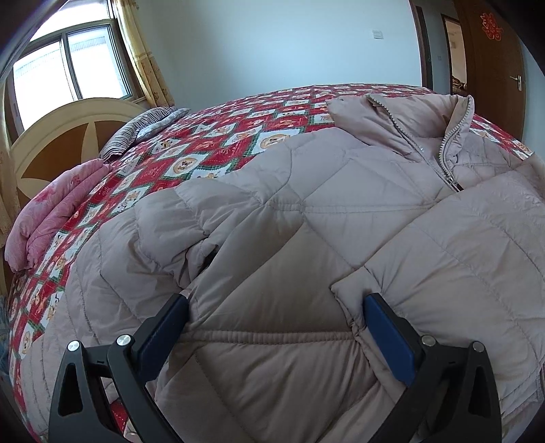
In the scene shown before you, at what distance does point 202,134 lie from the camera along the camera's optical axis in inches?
21.09

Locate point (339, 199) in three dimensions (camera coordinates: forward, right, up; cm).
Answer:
(14.3, 4.6, 2.5)

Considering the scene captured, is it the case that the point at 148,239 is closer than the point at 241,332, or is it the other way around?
the point at 241,332

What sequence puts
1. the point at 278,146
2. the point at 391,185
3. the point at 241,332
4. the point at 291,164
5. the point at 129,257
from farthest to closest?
the point at 278,146 → the point at 291,164 → the point at 391,185 → the point at 129,257 → the point at 241,332

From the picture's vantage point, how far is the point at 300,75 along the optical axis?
1.554m

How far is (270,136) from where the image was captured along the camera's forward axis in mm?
355

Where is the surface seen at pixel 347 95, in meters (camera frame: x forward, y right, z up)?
(0.608, 0.267, 0.507)

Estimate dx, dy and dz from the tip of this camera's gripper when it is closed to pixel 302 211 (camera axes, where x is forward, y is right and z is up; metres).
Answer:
(0.006, 0.018, 0.050)

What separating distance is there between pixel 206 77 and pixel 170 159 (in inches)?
75.47

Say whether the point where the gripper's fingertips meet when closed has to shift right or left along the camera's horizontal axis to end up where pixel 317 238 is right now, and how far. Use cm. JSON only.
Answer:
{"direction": "right", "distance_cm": 2.5}

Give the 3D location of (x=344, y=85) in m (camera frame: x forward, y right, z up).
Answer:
(0.843, 0.363, 0.774)

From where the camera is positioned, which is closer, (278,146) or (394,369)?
(394,369)

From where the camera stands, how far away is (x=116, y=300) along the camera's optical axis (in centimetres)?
11.6

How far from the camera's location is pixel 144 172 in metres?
0.413

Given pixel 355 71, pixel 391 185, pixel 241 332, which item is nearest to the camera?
pixel 241 332

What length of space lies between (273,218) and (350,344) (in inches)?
3.38

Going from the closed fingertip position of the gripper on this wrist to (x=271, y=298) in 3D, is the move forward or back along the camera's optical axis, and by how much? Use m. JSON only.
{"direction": "back", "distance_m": 0.034}

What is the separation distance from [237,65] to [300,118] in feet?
6.009

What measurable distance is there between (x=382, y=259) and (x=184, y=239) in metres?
0.122

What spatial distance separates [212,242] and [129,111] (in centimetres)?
167.5

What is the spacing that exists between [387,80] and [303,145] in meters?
2.127

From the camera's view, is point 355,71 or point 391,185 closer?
point 391,185

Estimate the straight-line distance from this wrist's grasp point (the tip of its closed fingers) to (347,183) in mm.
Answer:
99

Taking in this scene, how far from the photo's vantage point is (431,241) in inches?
4.09

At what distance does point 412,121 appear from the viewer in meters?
0.226

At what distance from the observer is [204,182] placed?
17.7 cm

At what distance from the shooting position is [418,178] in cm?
15.8
